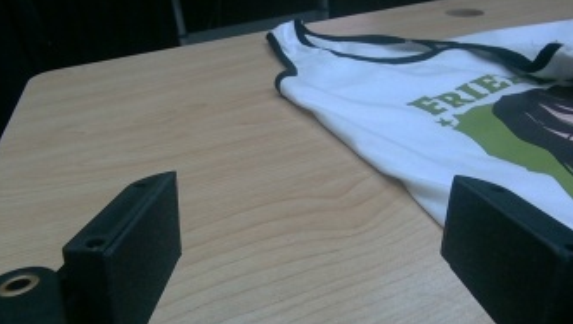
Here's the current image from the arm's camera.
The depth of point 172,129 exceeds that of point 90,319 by 22.3 cm.
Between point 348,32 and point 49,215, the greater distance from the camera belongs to point 348,32.
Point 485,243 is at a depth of 8.4 cm.
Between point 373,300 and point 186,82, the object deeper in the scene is point 186,82.
